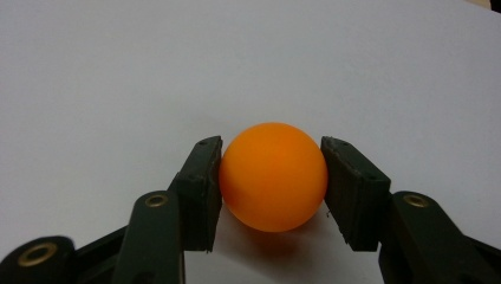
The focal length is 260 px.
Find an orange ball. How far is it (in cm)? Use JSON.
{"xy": [273, 168], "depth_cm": 8.1}
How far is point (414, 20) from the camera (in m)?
0.20
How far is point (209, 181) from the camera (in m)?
0.08
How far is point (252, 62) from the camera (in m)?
0.16
